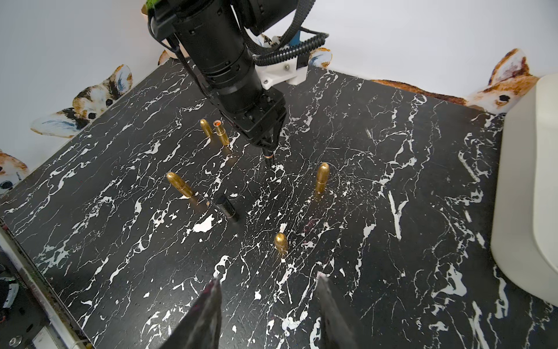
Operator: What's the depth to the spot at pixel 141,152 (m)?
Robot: 0.463
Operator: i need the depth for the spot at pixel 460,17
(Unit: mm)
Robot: 353
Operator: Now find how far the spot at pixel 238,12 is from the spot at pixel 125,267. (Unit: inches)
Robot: 15.7
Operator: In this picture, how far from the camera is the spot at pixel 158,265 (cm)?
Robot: 33.6
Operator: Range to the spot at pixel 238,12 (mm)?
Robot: 173
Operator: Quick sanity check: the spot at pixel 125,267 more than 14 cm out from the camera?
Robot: yes
